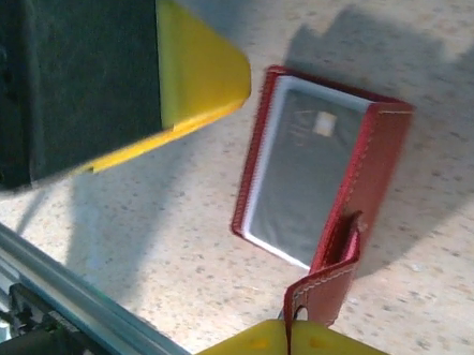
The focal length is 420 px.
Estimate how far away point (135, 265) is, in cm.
33.4
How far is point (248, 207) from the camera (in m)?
0.254
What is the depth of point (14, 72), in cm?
10.6
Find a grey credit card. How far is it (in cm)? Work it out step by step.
Pixel: (312, 139)
Edge pixels: (273, 247), (324, 95)
Size in pixels = √((324 - 273)² + (247 - 95)²) = 160 px
Physical size ≈ 9.1 cm
Distance = focal length × physical size / size in pixels = 420 × 9.1 / 160 = 23.9 cm
